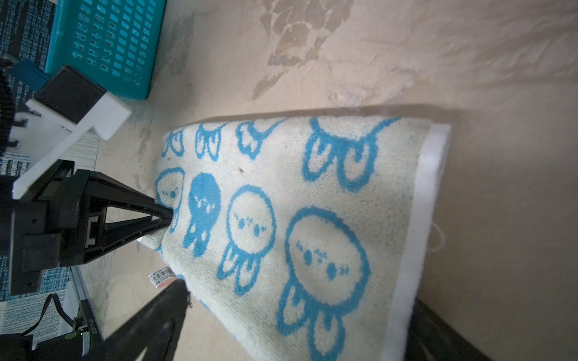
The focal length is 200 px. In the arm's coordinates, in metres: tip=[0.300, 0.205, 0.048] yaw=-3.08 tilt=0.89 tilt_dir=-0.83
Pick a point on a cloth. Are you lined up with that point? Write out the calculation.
Cloth: pixel (293, 239)
Spot straight below the gripper: (307, 282)
Error right in the picture ≈ -0.009 m
Error up in the picture ≈ 0.021 m
Picture right, in the arm's axes = (cos(yaw), sin(yaw)) = (cos(-3.08), sin(-3.08)) = (-0.998, -0.062)
Picture up, in the arm's axes = (-sin(yaw), cos(yaw)) = (0.062, -0.998)
Move = error right * picture right + error up * picture up = -0.009 * (-0.998, -0.062) + 0.021 * (0.062, -0.998) = (0.010, -0.020) m
Target = tip + move = (0.300, 0.205) + (0.010, -0.020) = (0.310, 0.185) m
Distance to move = sqrt(0.010^2 + (-0.020)^2) = 0.022 m
Lined up (within 0.02 m)? 0.022 >= 0.02, so no
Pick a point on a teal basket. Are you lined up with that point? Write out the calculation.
Teal basket: pixel (105, 33)
Spot straight below the gripper: (307, 282)
Error right in the picture ≈ -0.265 m
Error up in the picture ≈ 0.257 m
Picture right, in the arm's axes = (cos(yaw), sin(yaw)) = (cos(-3.08), sin(-3.08)) = (-0.998, -0.062)
Picture up, in the arm's axes = (-sin(yaw), cos(yaw)) = (0.062, -0.998)
Move = error right * picture right + error up * picture up = -0.265 * (-0.998, -0.062) + 0.257 * (0.062, -0.998) = (0.280, -0.240) m
Target = tip + move = (0.300, 0.205) + (0.280, -0.240) = (0.580, -0.035) m
Distance to move = sqrt(0.280^2 + (-0.240)^2) = 0.369 m
Lined up (within 0.02 m)? 0.369 >= 0.02, so no
